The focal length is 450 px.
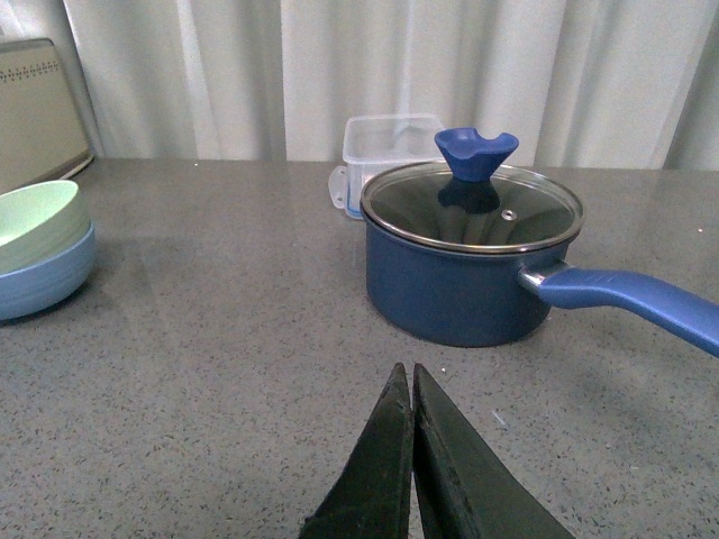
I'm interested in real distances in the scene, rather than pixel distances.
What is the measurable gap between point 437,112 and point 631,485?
551 mm

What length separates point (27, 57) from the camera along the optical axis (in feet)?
1.867

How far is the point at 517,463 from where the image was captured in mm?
246

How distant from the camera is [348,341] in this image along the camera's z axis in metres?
0.335

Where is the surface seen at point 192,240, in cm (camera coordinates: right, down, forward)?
(-18.0, -3.7, 48.0)

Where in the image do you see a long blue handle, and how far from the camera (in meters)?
(629, 297), 0.228 meters

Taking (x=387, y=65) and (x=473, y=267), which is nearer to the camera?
(x=473, y=267)

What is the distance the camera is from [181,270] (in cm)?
42.7

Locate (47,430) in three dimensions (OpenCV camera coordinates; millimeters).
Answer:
(-189, 94, 268)

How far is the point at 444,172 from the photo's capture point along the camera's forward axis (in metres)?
0.379

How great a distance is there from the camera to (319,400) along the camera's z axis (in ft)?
0.939

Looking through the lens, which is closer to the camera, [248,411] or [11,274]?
[248,411]

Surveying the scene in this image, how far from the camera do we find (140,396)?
290 mm

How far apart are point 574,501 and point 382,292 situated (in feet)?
0.593

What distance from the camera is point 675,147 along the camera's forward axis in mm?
695

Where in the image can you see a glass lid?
(472,202)

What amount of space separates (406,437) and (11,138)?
671 mm

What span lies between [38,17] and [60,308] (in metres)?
0.477

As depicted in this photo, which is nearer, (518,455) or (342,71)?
(518,455)
